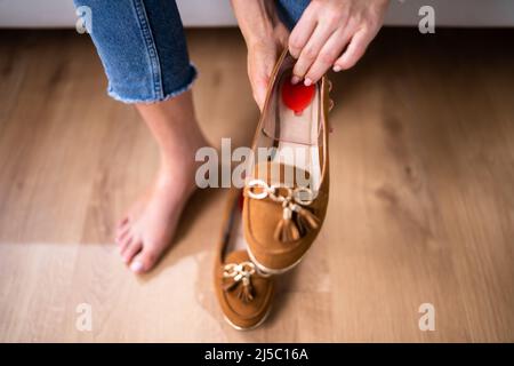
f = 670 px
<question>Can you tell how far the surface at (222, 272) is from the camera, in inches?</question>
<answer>30.1 in</answer>
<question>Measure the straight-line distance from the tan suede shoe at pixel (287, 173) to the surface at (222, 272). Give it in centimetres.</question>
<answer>16.5 cm</answer>
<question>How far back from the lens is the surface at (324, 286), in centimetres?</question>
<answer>78.9 cm</answer>
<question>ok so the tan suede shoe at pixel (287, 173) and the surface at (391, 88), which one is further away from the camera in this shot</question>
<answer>the surface at (391, 88)</answer>
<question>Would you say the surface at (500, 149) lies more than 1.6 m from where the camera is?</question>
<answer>no</answer>
